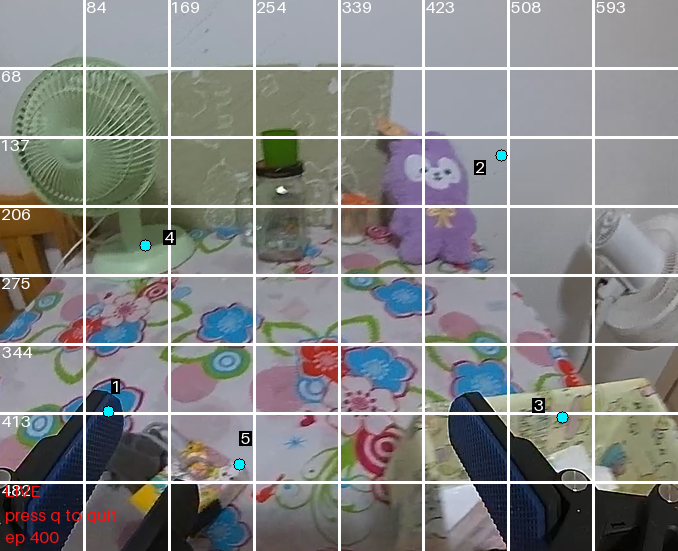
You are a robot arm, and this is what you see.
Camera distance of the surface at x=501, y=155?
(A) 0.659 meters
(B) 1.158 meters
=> A
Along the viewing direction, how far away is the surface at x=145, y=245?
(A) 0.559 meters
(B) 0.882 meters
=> A
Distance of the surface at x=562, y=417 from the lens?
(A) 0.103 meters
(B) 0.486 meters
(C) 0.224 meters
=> C
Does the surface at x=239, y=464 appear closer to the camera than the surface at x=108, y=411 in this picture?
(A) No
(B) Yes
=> A
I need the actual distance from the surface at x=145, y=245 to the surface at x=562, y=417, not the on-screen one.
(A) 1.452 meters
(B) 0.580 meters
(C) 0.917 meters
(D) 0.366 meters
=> B
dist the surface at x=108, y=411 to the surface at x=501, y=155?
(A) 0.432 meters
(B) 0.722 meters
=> B
